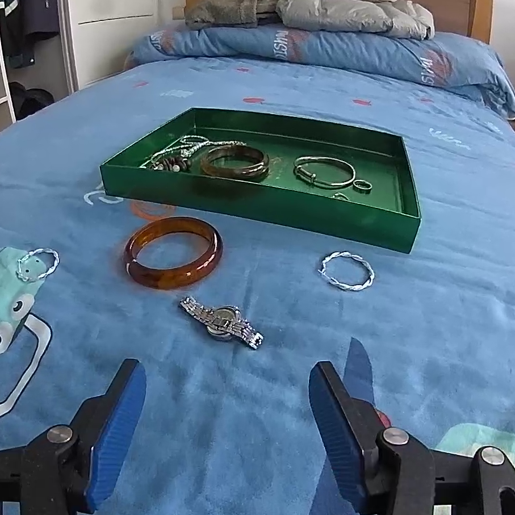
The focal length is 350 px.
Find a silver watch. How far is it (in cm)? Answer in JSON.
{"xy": [221, 322], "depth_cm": 21.3}
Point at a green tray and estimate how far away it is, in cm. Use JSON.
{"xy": [276, 201], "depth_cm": 27.9}
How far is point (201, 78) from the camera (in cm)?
83.3
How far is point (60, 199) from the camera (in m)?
0.344
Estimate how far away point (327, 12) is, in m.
0.948
